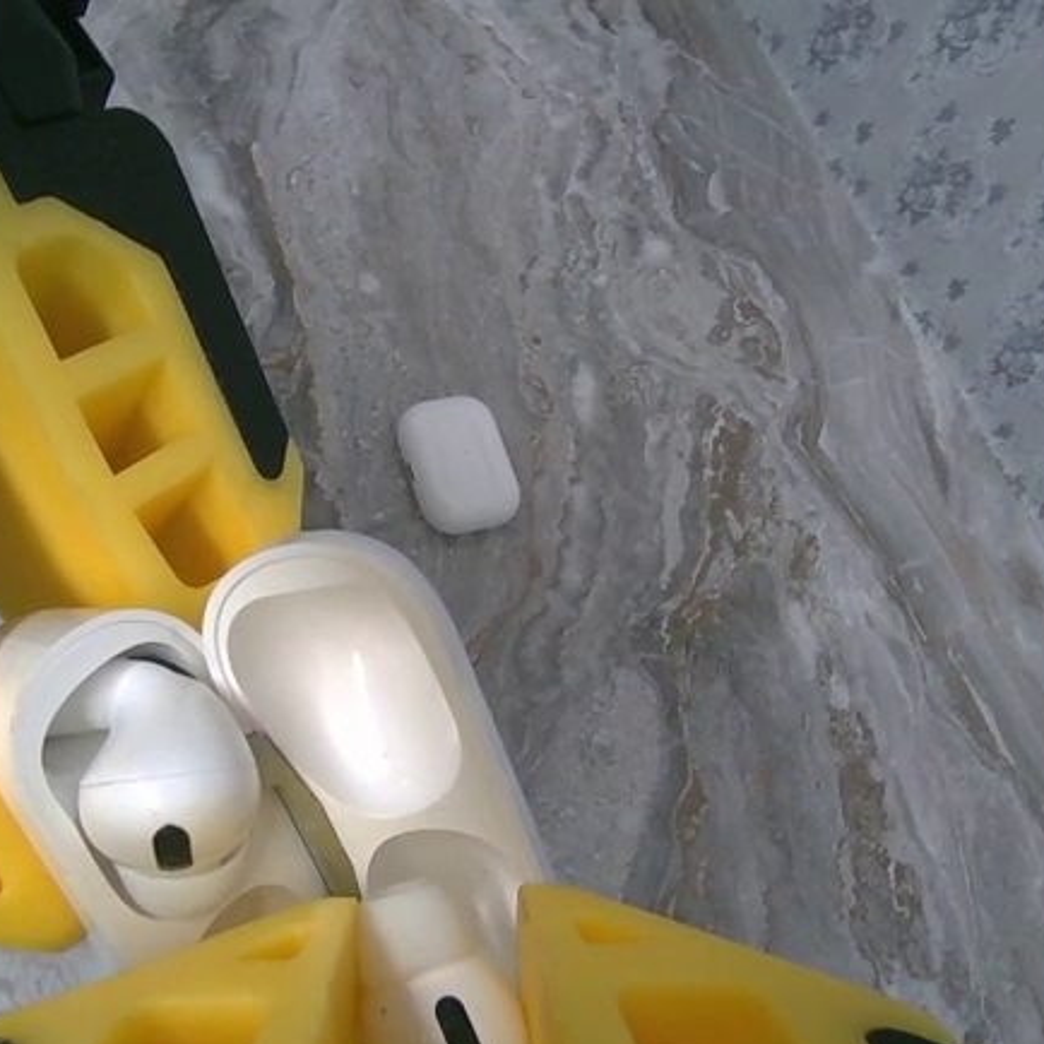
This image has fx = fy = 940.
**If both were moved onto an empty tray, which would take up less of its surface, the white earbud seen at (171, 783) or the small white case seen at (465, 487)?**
the white earbud

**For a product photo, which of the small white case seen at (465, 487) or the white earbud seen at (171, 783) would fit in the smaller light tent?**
the white earbud

